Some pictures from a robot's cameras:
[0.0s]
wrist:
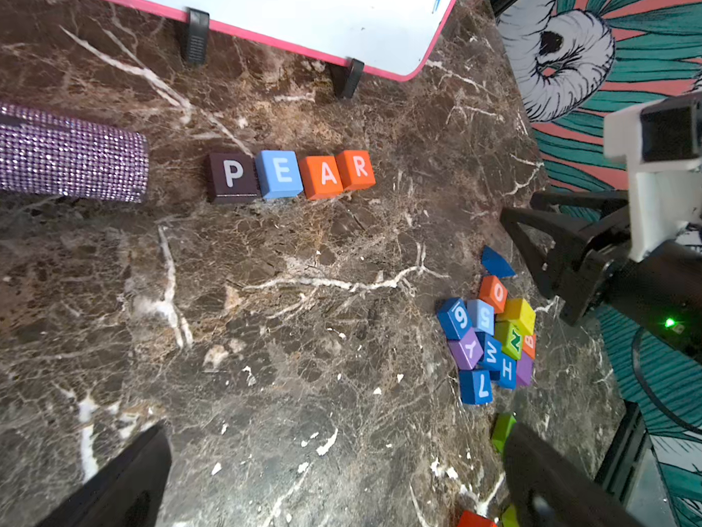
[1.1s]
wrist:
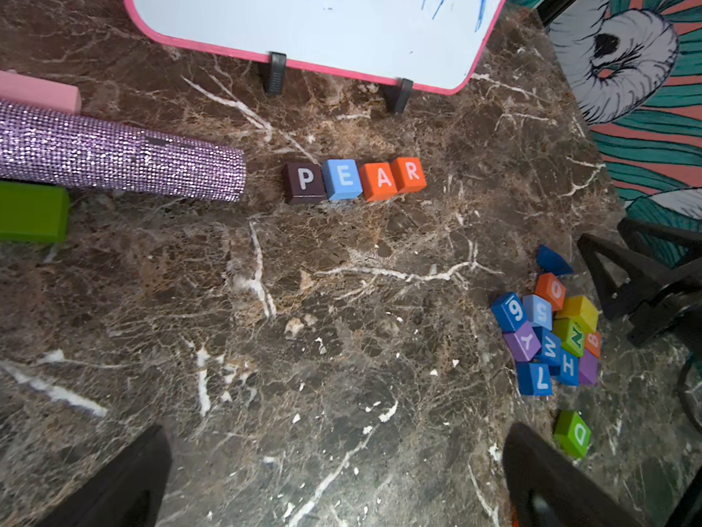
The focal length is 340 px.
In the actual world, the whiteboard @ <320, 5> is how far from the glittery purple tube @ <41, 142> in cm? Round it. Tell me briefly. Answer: About 22 cm apart.
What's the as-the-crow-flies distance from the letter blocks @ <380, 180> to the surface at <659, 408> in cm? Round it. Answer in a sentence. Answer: My estimate is 48 cm.
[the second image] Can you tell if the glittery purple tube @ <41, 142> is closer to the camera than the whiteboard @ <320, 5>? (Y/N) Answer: Y
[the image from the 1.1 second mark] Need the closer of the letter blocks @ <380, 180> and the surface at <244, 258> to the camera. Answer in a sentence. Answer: The surface at <244, 258> is closest.
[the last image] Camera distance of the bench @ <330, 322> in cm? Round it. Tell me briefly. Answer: Looks like 27 cm.
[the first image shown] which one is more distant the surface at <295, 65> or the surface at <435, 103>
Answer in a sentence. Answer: The surface at <435, 103> is further.
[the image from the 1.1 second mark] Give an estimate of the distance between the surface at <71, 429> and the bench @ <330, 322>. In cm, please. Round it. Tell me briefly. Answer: Around 17 cm, point to point.
